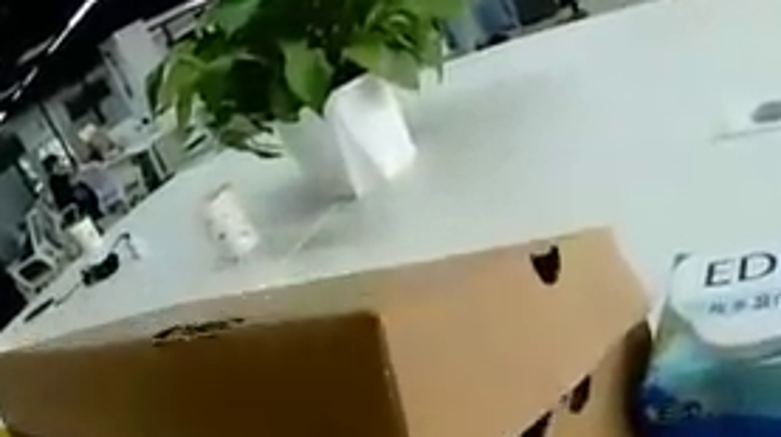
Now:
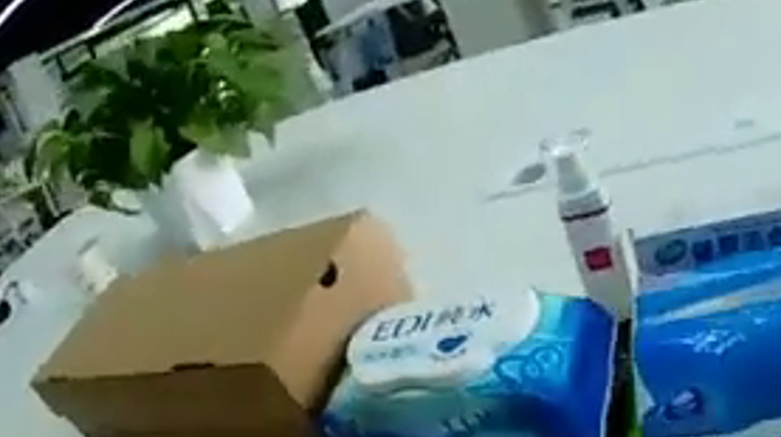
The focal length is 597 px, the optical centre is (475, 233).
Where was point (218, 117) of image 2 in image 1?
[386, 41]
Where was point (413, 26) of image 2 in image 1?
out of view
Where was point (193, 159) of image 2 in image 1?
[354, 88]
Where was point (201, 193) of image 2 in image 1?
[359, 131]
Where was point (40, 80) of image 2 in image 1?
[146, 46]
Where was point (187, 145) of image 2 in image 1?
[352, 69]
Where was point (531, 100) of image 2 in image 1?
[733, 42]
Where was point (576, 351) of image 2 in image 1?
out of view
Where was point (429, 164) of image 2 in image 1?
[633, 104]
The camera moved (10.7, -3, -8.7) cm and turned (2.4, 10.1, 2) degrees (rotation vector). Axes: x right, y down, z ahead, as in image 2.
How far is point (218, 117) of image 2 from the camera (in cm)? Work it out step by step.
In image 1: (386, 41)
Lens distortion: too large to triangulate
Estimated depth: about 68.6 cm
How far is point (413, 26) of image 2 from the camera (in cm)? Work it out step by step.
In image 1: out of view, so can't triangulate
Estimated depth: about 446.3 cm
